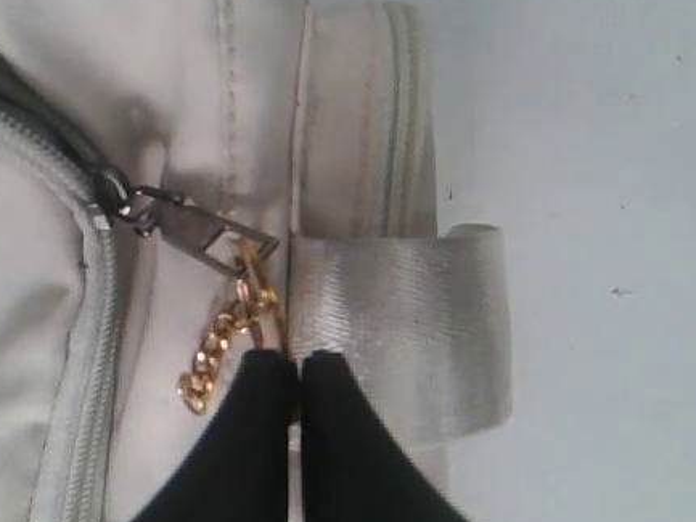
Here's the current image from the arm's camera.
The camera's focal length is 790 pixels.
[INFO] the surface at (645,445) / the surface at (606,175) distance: 91mm
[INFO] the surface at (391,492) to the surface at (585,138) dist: 226mm
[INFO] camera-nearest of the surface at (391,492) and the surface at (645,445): the surface at (391,492)
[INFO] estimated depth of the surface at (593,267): 281mm
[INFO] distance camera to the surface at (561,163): 283mm
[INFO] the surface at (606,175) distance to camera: 282mm
